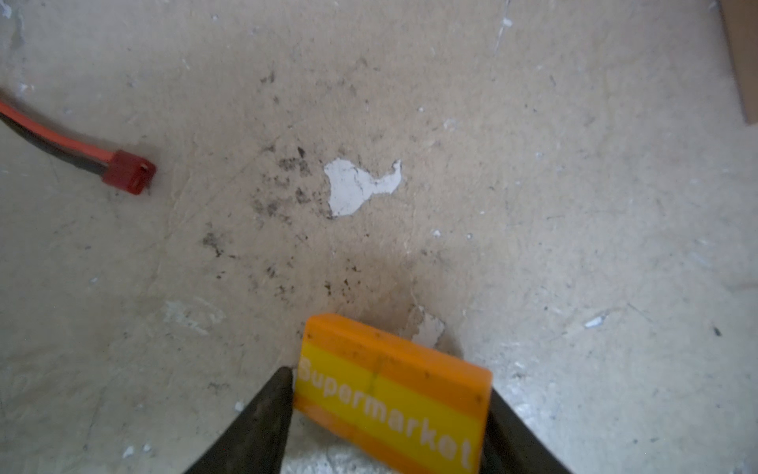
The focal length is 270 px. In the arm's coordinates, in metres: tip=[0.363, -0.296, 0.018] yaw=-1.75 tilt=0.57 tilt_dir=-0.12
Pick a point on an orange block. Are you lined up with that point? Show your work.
Orange block: pixel (398, 397)
Where the gripper would land: (375, 387)
Offset right in the picture ≈ 0.007 m
Offset up in the picture ≈ 0.006 m, after correcting for the viewing angle (in raw pixels, the point is below the landing spot)
Picture right, in the arm's axes = (cos(yaw), sin(yaw)) = (cos(-1.75), sin(-1.75)) = (-0.178, -0.984)
Picture up, in the arm's axes = (-sin(yaw), cos(yaw)) = (0.984, -0.178)
Move = offset right × picture right + offset up × picture up = 0.007 × (-0.178, -0.984) + 0.006 × (0.984, -0.178) = (0.005, -0.008) m
Target = tip + move = (0.363, -0.296) + (0.005, -0.008) = (0.368, -0.304) m
Length of the move = √(0.005² + (-0.008)²) = 0.009 m
Lined up (within 0.02 m)? 0.009 < 0.02, so yes
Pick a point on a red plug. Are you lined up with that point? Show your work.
Red plug: pixel (130, 173)
Where the gripper would land: (375, 387)
Offset right in the picture ≈ -0.091 m
Offset up in the picture ≈ 0.073 m
Picture right, in the arm's axes = (cos(yaw), sin(yaw)) = (cos(-1.75), sin(-1.75)) = (-0.178, -0.984)
Picture up, in the arm's axes = (-sin(yaw), cos(yaw)) = (0.984, -0.178)
Move = offset right × picture right + offset up × picture up = -0.091 × (-0.178, -0.984) + 0.073 × (0.984, -0.178) = (0.088, 0.077) m
Target = tip + move = (0.363, -0.296) + (0.088, 0.077) = (0.451, -0.219) m
Length of the move = √(0.088² + 0.077²) = 0.117 m
Lined up (within 0.02 m)? 0.117 ≥ 0.02, so no
